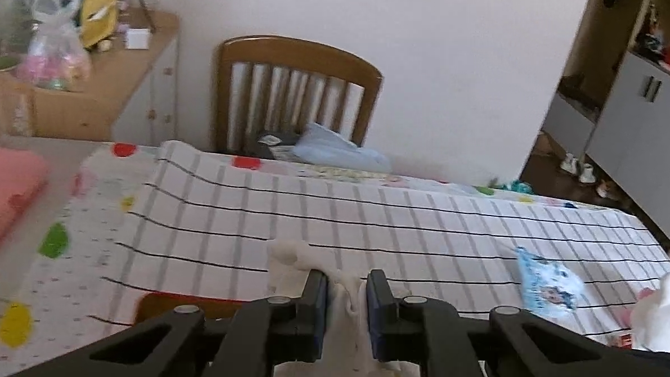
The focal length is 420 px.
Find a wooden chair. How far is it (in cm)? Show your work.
Pixel: (293, 90)
Endpoints: (213, 93), (375, 102)
Size in pixels = sqrt((375 - 213)^2 + (102 - 93)^2) = 162 px
Actual size: about 44.9 cm
Depth = focal length * actual size / size in pixels = 420 * 44.9 / 162 = 116.4 cm
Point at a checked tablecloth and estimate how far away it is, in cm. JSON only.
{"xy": [406, 215], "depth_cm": 57.0}
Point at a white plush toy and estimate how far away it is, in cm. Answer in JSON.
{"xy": [665, 313], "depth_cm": 39.5}
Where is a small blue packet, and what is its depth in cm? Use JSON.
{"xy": [548, 285], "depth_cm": 49.0}
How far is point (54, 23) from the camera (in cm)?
51.8
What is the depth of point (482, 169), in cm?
151.2
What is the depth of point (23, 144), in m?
0.494
